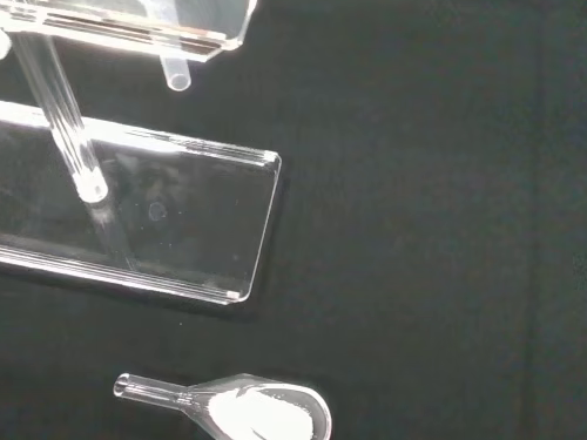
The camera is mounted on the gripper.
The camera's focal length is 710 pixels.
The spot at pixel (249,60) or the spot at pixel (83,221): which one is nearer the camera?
The spot at pixel (83,221)
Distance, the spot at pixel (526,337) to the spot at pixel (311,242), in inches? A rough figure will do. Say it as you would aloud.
Five inches
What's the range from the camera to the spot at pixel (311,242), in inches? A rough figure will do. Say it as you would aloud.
Sixteen inches
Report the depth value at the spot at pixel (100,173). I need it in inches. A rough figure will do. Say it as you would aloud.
Fifteen inches
